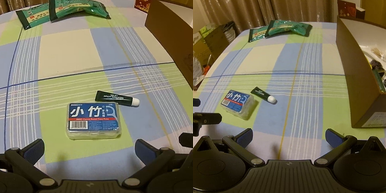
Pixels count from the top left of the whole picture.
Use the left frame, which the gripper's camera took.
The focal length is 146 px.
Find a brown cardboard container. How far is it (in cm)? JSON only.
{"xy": [190, 49], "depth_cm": 26.7}
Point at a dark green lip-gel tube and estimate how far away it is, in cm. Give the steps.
Pixel: (116, 98)
Edges: (95, 95), (139, 104)
Apparent size = √((139 - 95)² + (104 - 95)²) = 45 px
Real size ≈ 8.4 cm
Distance = focal length × real size / apparent size = 146 × 8.4 / 45 = 27.3 cm
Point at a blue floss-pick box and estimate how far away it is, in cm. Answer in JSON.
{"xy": [93, 120], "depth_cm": 21.8}
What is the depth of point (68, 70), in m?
0.306
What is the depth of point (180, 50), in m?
0.302
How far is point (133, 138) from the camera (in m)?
0.235
